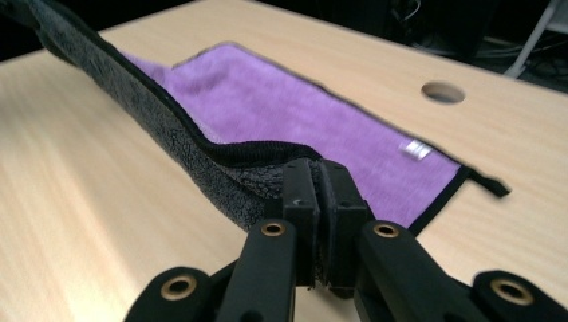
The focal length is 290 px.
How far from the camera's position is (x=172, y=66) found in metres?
0.417

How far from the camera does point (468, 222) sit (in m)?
0.224

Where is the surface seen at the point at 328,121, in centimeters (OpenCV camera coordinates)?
(4.9, -4.2, 31.5)

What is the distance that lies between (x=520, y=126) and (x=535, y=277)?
171mm

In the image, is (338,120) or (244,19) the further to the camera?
(244,19)

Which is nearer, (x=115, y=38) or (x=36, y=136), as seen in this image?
(x=36, y=136)

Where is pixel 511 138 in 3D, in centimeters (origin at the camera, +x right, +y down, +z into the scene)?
(22.5, -2.2, 28.6)

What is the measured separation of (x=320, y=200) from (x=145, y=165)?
0.794 feet

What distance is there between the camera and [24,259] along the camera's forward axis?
217 millimetres

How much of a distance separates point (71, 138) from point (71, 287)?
0.180 m

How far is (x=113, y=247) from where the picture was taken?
221mm

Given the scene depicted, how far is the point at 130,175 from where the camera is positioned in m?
0.273

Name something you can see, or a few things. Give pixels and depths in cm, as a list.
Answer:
- cloth (281, 101): 34.6 cm
- small white label (417, 149): 27.9 cm

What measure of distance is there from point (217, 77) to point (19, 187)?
240mm

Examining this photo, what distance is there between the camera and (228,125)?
31.8cm

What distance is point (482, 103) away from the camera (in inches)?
12.90

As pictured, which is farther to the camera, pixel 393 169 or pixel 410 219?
pixel 393 169

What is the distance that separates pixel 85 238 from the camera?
0.747ft
